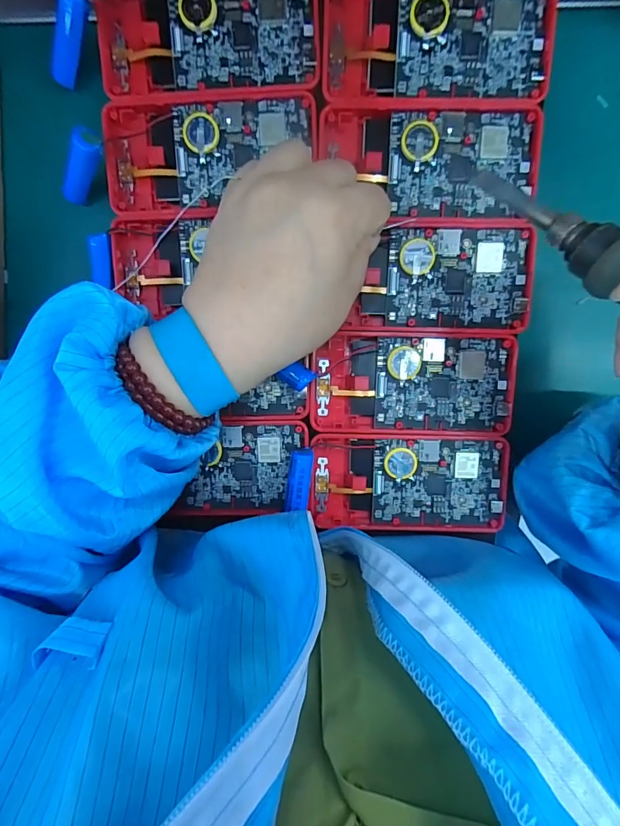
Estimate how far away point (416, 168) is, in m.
0.233
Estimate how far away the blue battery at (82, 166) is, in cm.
24.3
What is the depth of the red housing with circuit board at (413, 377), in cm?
25.9
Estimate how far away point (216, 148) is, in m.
0.238
